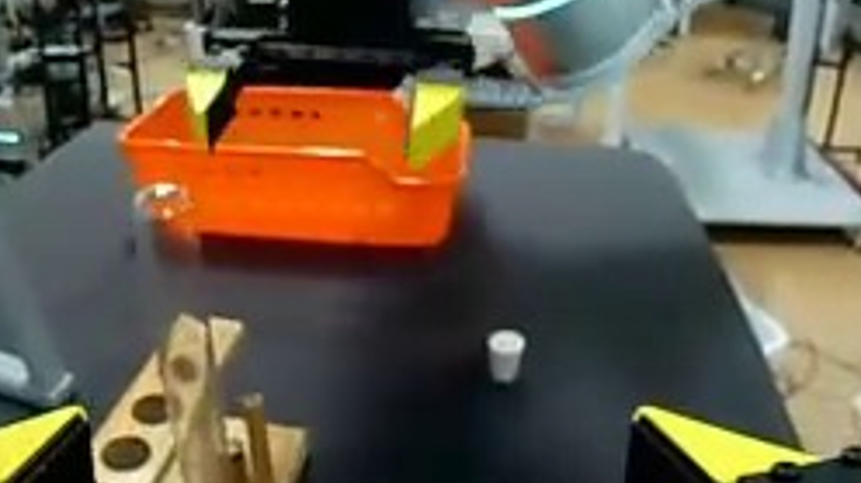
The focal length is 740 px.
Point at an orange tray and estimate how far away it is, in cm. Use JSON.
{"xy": [307, 165], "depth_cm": 57.7}
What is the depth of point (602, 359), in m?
0.459
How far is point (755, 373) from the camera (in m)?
0.429
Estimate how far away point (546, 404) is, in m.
0.422
